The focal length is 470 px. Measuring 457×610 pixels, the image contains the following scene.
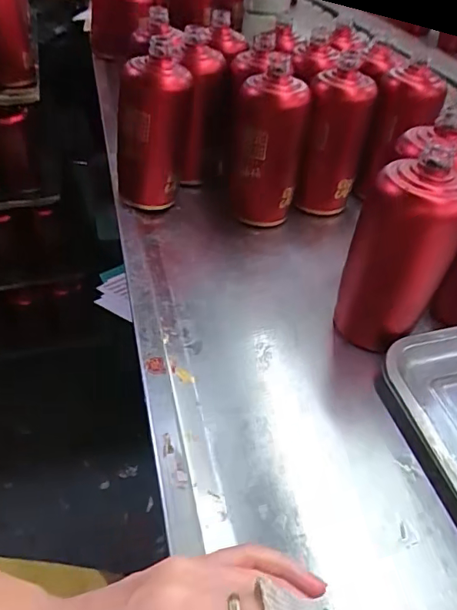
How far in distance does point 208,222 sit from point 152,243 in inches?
3.66

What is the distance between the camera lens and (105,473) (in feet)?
3.415

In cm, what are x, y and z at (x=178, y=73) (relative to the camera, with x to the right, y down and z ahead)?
(-6.0, -27.5, 55.7)

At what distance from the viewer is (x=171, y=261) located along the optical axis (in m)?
0.549

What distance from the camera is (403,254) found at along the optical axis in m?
0.393

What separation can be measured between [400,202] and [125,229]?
35.0 cm

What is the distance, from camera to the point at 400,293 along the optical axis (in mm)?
414

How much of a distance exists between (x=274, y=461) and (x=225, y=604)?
0.606 feet

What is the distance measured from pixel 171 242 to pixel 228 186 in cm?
13.6

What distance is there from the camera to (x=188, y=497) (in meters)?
0.337

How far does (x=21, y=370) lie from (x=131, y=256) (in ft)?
2.488

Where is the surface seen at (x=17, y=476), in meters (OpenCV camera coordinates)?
(-0.449, 0.364, 0.998)

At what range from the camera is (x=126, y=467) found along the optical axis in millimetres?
1050

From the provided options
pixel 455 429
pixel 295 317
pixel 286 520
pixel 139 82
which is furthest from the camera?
pixel 139 82

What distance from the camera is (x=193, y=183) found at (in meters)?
0.680

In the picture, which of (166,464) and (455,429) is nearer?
(166,464)

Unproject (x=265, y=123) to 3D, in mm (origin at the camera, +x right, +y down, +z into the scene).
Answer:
(43, -214, 554)

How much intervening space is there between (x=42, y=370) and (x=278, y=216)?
31.71 inches

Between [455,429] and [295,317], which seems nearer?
[455,429]

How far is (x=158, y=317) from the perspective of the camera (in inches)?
18.32

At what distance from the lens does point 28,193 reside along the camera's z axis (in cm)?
96.5

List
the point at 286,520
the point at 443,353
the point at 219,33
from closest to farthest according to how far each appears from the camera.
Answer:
the point at 286,520, the point at 443,353, the point at 219,33

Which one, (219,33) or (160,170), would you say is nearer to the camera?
(160,170)
